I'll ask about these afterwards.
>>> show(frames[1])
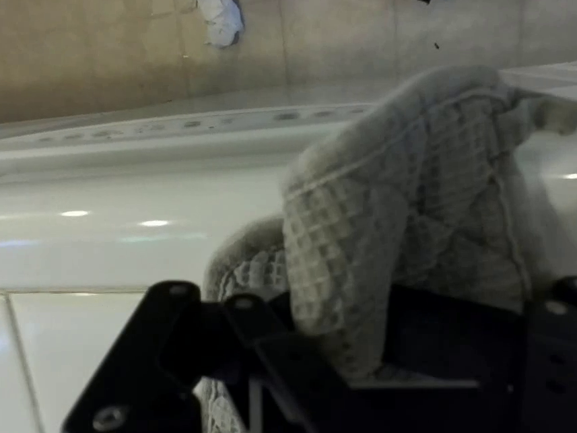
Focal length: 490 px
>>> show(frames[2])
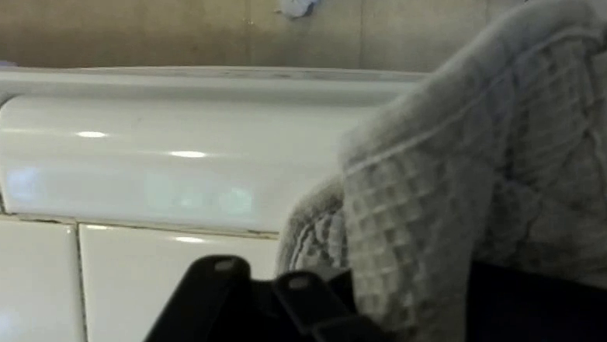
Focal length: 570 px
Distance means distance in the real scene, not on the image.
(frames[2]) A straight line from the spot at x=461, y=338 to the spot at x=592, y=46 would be 2.8 inches long.
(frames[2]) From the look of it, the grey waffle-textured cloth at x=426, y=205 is 4.7 inches from the camera.
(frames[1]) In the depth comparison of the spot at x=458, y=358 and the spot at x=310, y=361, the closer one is the spot at x=310, y=361.
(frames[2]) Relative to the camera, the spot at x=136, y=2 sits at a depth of 50.0 inches.
